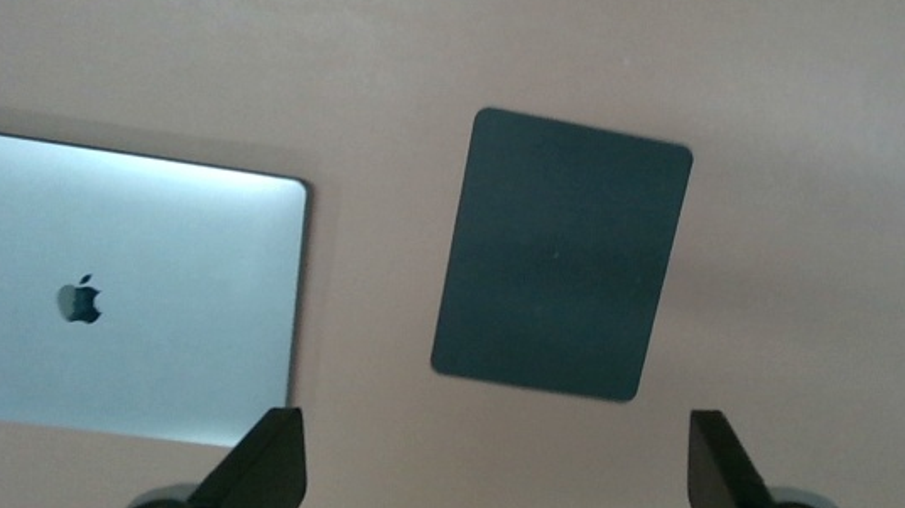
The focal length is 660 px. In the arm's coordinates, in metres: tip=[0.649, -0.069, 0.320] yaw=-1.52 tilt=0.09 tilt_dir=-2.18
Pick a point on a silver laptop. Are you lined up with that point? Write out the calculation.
Silver laptop: at (147, 274)
Going straight down, the gripper lands at: (490, 218)
Error right in the image ≈ -0.248 m
Error up in the image ≈ -0.031 m
Image right, in the arm's axes = (cos(yaw), sin(yaw)) = (cos(-1.52), sin(-1.52)) = (0.051, -0.999)
Image up, in the arm's axes = (-sin(yaw), cos(yaw)) = (0.999, 0.051)
Move = error right × image right + error up × image up = -0.248 × (0.051, -0.999) + (-0.031) × (0.999, 0.051) = (-0.044, 0.246) m
Target = tip + move = (0.649, -0.069) + (-0.044, 0.246) = (0.605, 0.177) m
Distance to move = √((-0.044)² + 0.246²) = 0.250 m
Lined up (within 0.02 m)? 0.250 ≥ 0.02, so no
